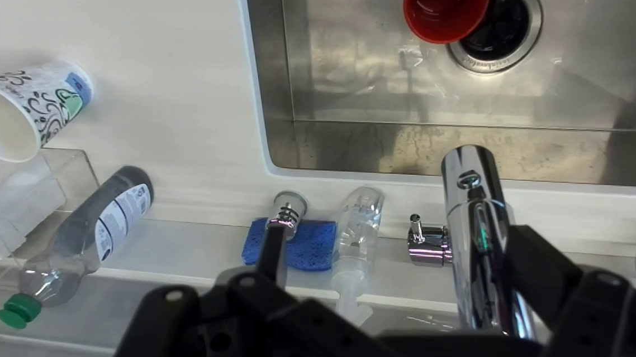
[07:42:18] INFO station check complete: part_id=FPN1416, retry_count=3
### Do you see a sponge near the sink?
Yes, a blue one.

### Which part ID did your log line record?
FPN1416

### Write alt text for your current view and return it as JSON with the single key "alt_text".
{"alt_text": "Overhead view of a stainless steel sink and chrome faucet, with a sponge, bottles and a paper cup on the surrounding counter."}

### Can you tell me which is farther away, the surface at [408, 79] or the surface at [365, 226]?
The surface at [408, 79]

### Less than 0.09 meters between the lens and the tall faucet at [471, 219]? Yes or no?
No

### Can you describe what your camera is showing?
A view from above of a metal sink with a red cup in it, with a chrome faucet, a blue sponge, bottles and a patterned paper cup around it, and black gripper parts along the bottom edge.

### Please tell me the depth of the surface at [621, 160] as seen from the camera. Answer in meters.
Approx. 0.547 meters

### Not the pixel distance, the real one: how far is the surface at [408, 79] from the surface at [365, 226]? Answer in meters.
Approx. 0.255 meters

